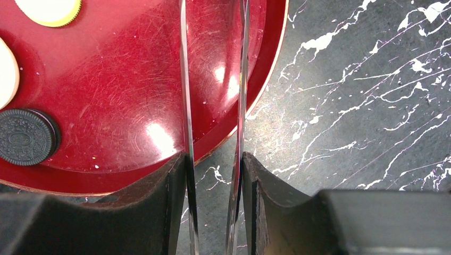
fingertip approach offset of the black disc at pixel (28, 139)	0.027 m
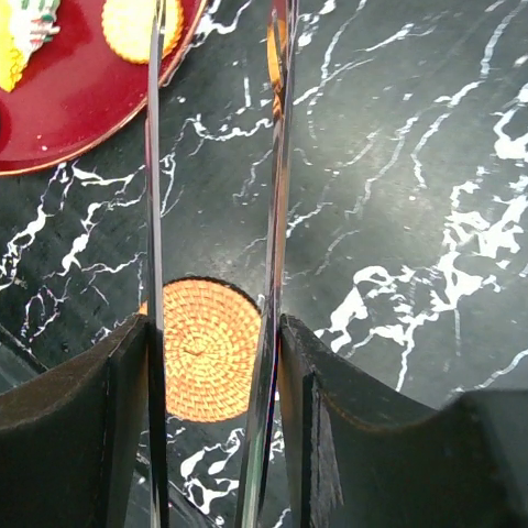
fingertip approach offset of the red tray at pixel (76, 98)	0.198 m
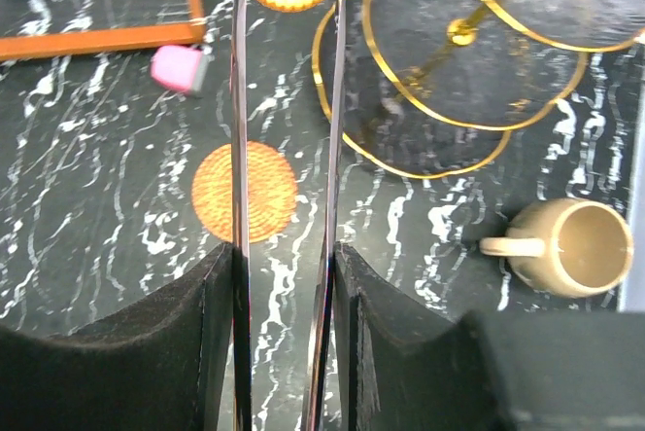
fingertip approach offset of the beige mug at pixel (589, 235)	0.167 m
